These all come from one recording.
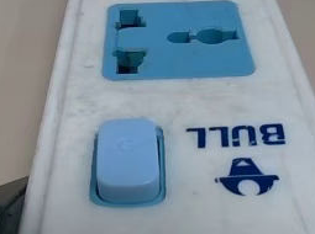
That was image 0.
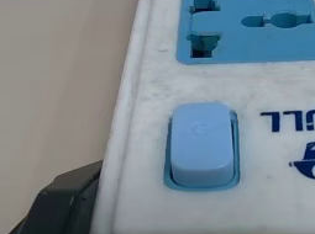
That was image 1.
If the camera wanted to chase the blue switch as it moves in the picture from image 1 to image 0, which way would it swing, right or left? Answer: Left.
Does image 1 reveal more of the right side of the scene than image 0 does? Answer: No.
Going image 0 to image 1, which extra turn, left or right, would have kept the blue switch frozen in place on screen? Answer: Right.
